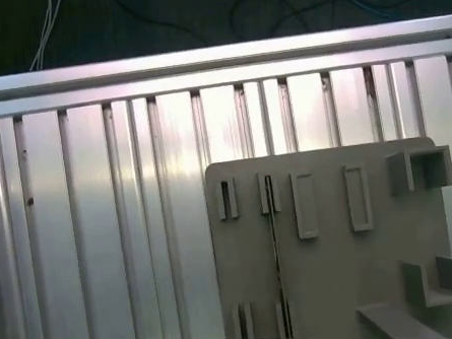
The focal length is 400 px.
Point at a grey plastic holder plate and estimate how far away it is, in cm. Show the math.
Pixel: (362, 222)
Opposite edges: (220, 287), (448, 255)
Span in pixels = sqrt((448 - 220)**2 + (287 - 255)**2) = 230 px
Actual span ~ 20.3 cm
Depth = focal length * actual span / span in pixels = 400 * 20.3 / 230 = 35.3 cm
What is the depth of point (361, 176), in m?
0.346
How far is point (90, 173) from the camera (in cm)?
35.6
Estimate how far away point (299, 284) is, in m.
0.350
